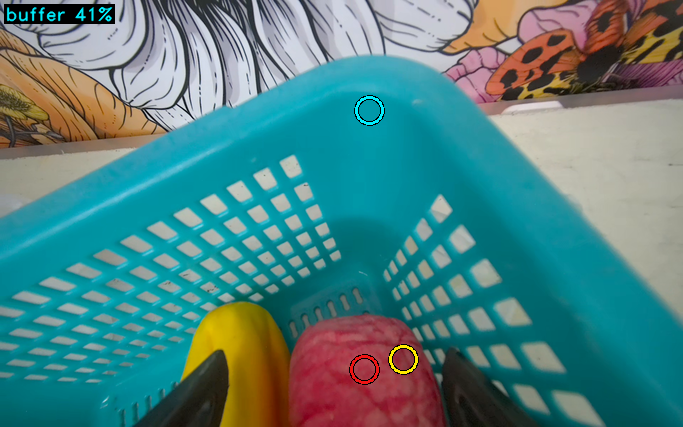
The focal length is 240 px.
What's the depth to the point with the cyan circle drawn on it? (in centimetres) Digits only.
7.7
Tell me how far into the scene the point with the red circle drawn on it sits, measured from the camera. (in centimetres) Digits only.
8.5
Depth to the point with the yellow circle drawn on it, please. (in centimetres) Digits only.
8.7
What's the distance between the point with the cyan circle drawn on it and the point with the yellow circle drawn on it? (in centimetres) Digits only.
8.2
